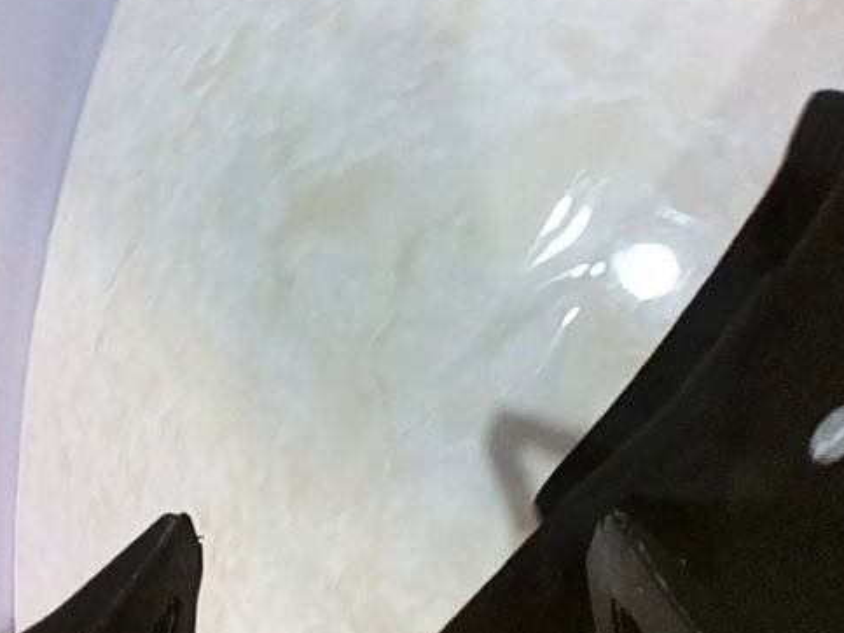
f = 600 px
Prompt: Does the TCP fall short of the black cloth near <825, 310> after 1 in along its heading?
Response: no

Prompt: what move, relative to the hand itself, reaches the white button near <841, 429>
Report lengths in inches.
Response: 3.3 to the right, then 0.8 up, then 0.1 forward

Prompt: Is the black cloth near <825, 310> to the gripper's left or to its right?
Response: right

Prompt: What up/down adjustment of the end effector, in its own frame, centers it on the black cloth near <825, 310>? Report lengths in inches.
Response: 1.5 up

